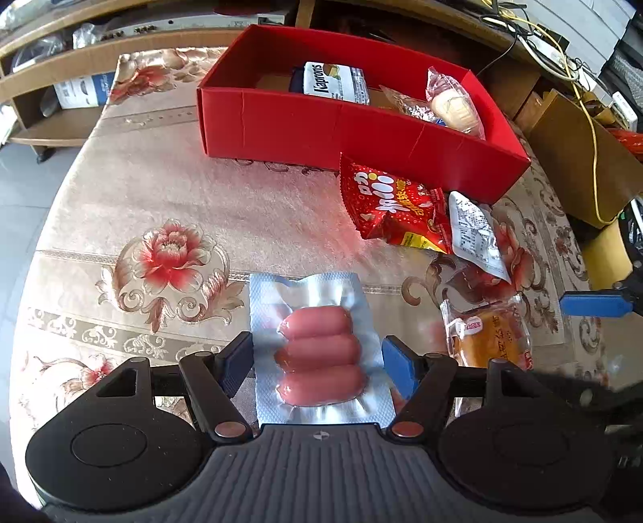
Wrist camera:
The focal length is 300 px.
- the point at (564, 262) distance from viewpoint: 25.8 cm
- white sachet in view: True
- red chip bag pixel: (394, 209)
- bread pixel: (490, 342)
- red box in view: True
